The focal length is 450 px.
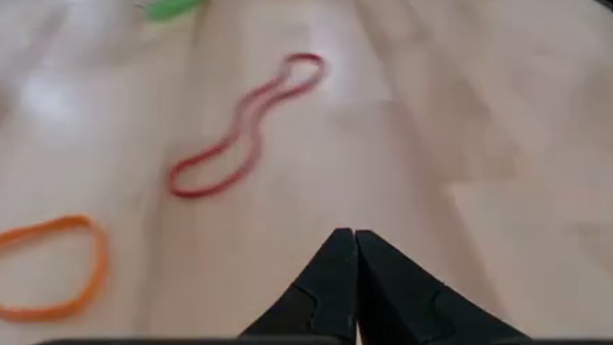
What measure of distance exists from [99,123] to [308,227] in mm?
158

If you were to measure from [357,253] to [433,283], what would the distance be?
0.02m

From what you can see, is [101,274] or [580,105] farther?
[580,105]

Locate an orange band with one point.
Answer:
[32, 266]

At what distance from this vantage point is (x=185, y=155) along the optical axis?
247mm

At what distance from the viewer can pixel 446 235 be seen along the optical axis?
7.54 inches

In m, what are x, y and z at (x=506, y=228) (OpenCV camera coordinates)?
(0.086, 0.024, 0.192)

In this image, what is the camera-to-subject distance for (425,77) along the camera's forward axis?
29.2 cm

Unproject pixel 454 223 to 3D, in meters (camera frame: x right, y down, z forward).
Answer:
(0.065, 0.022, 0.197)

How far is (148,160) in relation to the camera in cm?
24.5

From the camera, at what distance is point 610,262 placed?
0.17 m

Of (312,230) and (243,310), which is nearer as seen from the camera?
(243,310)

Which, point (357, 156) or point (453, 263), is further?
point (357, 156)

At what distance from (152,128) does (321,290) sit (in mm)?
221

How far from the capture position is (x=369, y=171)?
226mm

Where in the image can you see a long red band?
(244,127)

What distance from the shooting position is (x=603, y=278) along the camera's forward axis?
170 mm

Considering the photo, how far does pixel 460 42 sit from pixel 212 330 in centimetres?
26.6

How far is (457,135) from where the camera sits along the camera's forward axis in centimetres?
24.4
